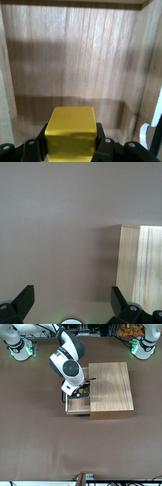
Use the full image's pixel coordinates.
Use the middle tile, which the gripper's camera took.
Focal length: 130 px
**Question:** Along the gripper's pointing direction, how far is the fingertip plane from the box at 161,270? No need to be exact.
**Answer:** 11 in

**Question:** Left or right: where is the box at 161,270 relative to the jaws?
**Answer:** right

